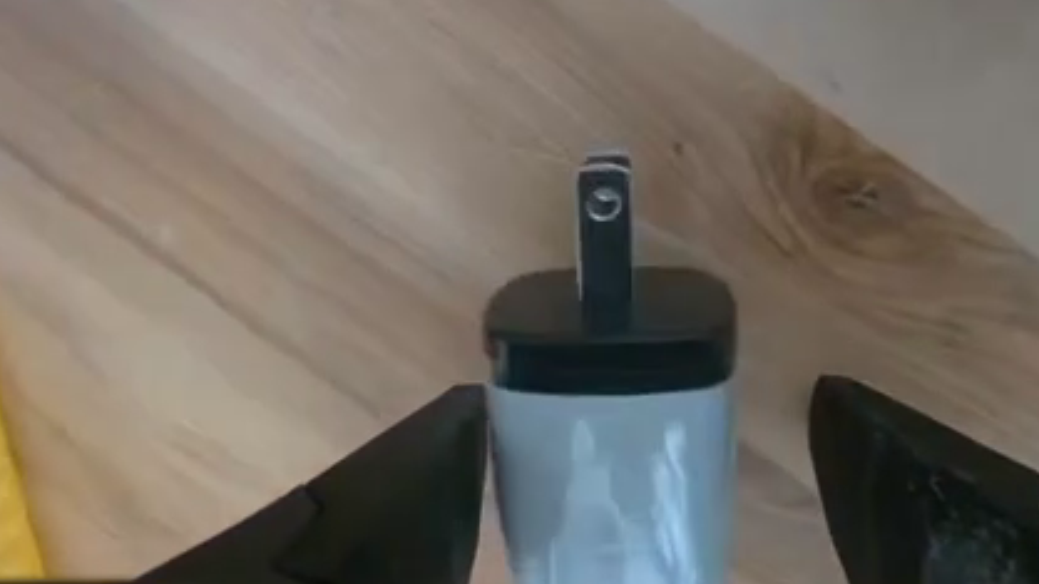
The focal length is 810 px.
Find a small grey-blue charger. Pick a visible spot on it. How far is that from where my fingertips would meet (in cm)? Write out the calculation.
Where the fingertips would meet: at (659, 420), depth ≈ 11.0 cm
Small grey-blue charger: at (612, 463), depth ≈ 9.6 cm
Forward = object depth − fingertip depth = 9.6 − 11.0 = -1.4 cm
Right of the fingertips ≈ -0.7 cm
Down from the fingertips ≈ 0.3 cm
Total distance = √(forward² + right² + down²) = √((-1.4)² + (-0.7)² + 0.3²) = 1.6 cm
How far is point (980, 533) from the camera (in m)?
0.069
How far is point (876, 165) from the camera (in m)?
0.104
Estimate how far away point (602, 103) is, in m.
0.109
